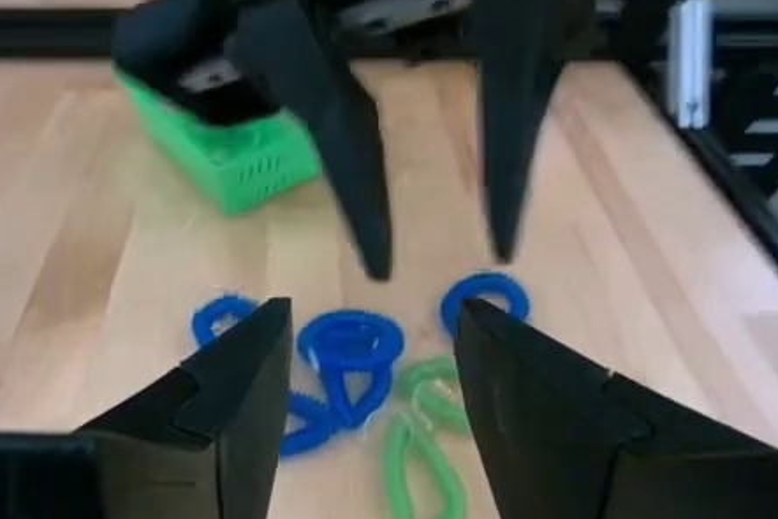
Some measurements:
For the fingers to line up with the green tray at [247, 160], the hand should shift 5.1 cm left.
